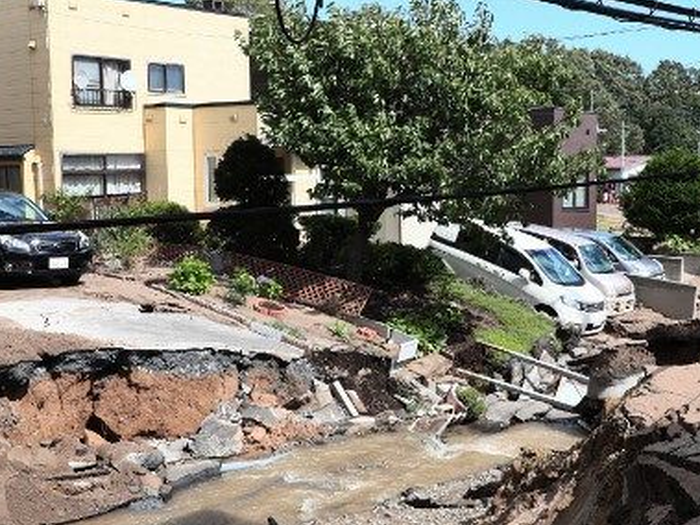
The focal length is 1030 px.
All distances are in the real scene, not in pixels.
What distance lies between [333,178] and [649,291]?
8999 mm

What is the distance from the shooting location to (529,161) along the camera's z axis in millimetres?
18544

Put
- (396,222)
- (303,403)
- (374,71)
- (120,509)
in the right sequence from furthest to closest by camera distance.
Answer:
(396,222) > (374,71) > (303,403) > (120,509)

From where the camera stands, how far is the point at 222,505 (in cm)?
1188

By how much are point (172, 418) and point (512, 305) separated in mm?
8732

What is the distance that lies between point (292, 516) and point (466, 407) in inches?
203

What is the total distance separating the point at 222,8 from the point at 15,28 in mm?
7333

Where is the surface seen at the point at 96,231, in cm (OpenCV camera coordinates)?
(-509, -61, 2130)

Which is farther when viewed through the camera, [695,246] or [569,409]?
[695,246]

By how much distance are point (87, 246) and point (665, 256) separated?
54.4 ft

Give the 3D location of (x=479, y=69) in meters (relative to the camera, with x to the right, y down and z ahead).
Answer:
(2.31, -3.44, 18.35)

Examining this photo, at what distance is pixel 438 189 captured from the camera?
1809cm

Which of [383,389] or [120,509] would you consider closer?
[120,509]

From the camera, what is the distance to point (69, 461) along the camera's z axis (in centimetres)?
1246

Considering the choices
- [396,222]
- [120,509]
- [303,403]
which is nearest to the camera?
[120,509]

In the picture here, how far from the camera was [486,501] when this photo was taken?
37.5ft

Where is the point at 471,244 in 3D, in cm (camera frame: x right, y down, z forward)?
(270, -39, 2265)

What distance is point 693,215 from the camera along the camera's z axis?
97.2 ft

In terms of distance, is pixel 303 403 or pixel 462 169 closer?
pixel 303 403

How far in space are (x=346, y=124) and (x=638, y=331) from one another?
7298 millimetres

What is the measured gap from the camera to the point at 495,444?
14.6 metres

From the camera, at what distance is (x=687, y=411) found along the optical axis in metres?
8.89

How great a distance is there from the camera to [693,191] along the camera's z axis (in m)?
29.2
